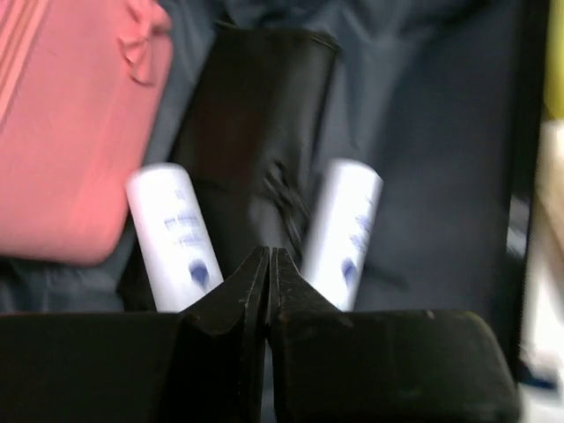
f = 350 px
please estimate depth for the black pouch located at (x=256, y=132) roughly 0.243 metres
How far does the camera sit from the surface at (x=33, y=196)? roughly 0.178 metres
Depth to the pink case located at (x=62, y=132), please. roughly 0.187 metres
